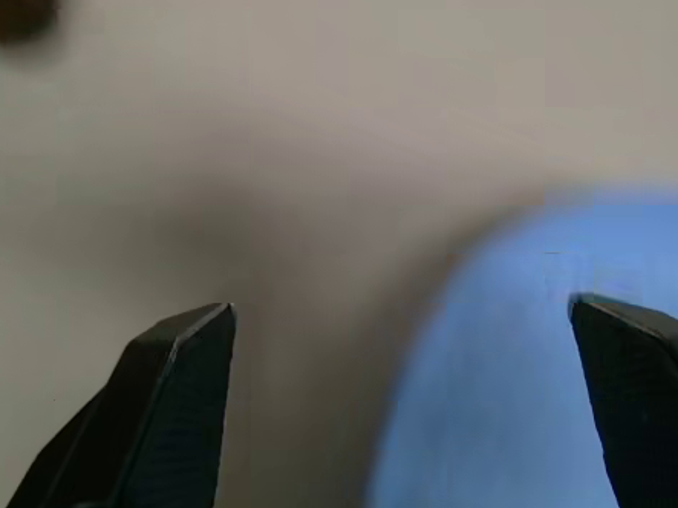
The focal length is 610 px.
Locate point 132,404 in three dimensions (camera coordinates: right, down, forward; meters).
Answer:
(-0.023, 0.017, 0.066)

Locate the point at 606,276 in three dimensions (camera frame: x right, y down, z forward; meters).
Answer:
(0.073, 0.006, 0.163)

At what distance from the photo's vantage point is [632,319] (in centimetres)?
8.3

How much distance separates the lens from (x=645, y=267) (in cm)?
17.0

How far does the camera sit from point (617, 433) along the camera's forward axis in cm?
8.3

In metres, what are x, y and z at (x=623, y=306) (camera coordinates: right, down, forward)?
(0.044, 0.008, 0.092)

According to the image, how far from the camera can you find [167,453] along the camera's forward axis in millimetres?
67

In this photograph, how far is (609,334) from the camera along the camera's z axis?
0.088 meters

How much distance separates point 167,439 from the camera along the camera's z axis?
2.67 inches

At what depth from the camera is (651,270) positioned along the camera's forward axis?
171mm

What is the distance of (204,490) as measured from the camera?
0.259 ft

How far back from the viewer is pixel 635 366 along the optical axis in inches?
3.12

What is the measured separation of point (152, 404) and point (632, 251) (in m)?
0.147
